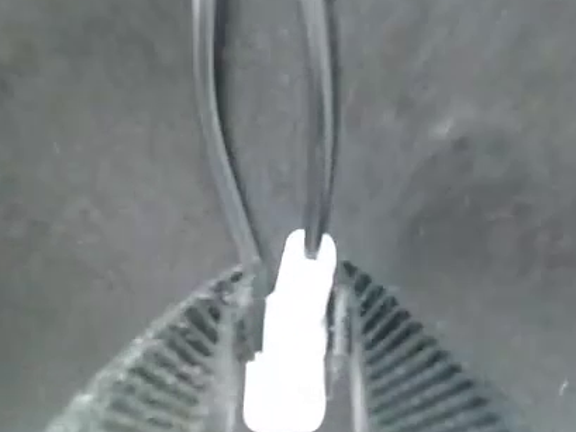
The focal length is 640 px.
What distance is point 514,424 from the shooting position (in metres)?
0.085

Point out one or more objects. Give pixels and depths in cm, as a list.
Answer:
- white held plug [286, 359]: 12.4 cm

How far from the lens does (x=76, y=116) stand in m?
0.160

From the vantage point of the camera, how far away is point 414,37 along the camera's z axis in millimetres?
144

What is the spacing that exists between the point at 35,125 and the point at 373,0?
0.088 m

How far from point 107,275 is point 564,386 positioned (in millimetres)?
129

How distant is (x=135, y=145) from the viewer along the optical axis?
16.2 centimetres

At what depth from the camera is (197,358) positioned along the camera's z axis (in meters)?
0.101

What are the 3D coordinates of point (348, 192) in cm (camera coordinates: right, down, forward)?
(1.5, -0.6, 16.0)

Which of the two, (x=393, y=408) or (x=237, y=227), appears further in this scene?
(x=237, y=227)

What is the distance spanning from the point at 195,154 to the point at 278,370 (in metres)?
0.062

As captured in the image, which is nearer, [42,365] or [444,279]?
[444,279]

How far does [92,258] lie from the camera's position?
17.6 cm

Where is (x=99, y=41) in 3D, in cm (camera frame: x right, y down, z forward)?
(-4.4, -4.1, 15.2)

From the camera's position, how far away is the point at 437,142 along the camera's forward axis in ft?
0.502

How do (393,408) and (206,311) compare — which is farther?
(206,311)

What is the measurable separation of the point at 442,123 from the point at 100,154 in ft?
0.280

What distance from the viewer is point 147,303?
0.180 meters
